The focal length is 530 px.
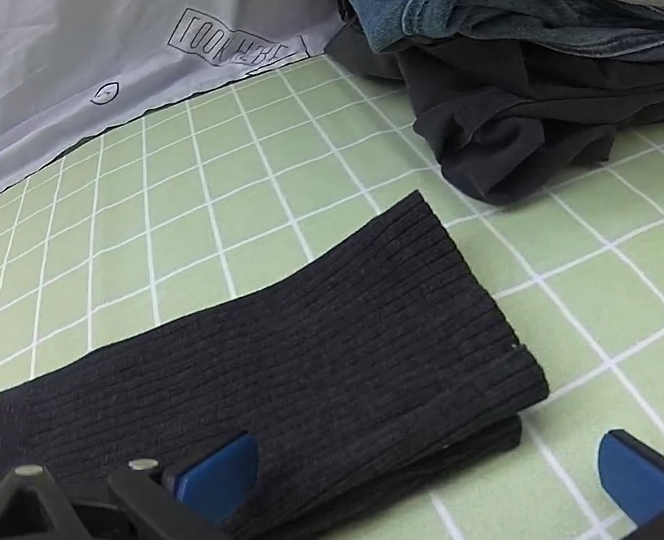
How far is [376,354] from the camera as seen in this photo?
6.87 inches

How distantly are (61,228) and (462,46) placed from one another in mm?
264

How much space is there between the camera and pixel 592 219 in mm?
214

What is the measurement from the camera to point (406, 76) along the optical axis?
0.259 meters

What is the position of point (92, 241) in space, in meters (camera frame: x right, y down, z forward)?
(-0.144, -0.018, 0.296)

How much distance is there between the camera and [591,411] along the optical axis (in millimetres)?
155

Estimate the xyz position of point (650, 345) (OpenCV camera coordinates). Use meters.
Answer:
(0.113, 0.026, 0.164)

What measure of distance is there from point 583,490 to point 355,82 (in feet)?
0.979

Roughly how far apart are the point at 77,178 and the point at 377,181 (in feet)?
0.777

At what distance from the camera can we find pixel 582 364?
0.167m

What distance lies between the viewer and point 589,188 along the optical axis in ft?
0.750

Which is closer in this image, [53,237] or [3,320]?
[3,320]

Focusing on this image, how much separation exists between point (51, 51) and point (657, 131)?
45.2 centimetres

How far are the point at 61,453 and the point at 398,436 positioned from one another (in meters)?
0.124

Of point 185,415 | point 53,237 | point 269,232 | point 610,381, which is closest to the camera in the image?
point 610,381

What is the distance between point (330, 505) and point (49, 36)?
1.375 ft

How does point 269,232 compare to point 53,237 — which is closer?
point 269,232

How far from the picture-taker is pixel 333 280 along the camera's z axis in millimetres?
201

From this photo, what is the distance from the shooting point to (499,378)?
143mm

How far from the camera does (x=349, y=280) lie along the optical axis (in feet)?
0.644

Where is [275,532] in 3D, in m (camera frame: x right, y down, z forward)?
(-0.020, 0.077, 0.145)

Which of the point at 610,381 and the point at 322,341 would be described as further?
the point at 322,341

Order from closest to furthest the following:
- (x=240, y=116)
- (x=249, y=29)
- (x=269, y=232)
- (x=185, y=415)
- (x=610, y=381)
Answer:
(x=610, y=381) < (x=185, y=415) < (x=269, y=232) < (x=240, y=116) < (x=249, y=29)
